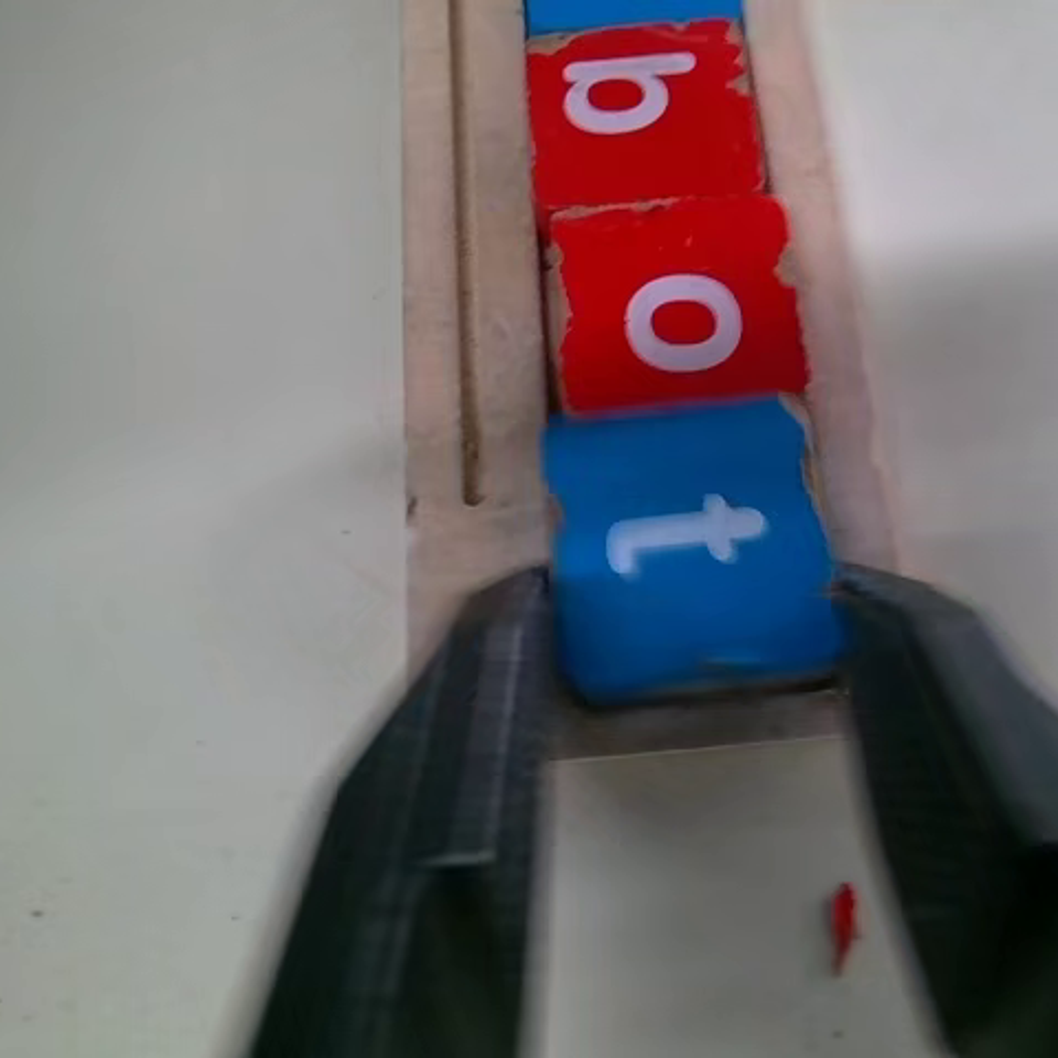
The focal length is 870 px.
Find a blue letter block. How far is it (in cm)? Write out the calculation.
Location: (691, 563)
Edge pixels: (675, 413), (704, 685)
Size in the image = √((704 - 675)² + (685 - 413)²) = 274 px
Real size ≈ 3.1 cm
Distance from the camera = focal length · real size / size in the image = 870 · 3.1 / 274 = 9.8 cm
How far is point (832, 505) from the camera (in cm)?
11.1
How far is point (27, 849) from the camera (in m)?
0.105
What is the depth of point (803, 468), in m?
0.098
